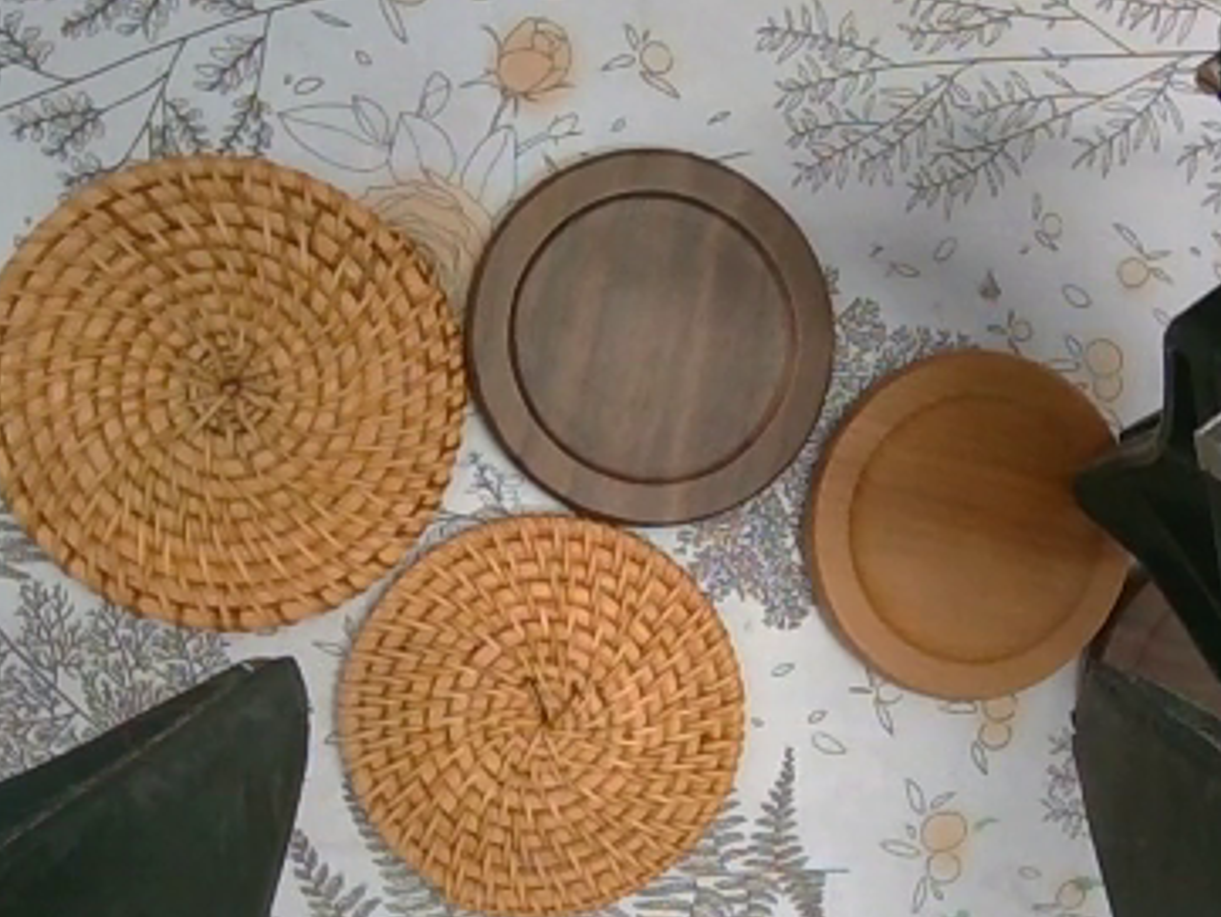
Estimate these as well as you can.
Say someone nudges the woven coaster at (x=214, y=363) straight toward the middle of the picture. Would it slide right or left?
right
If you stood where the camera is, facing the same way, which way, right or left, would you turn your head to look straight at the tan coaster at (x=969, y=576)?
right
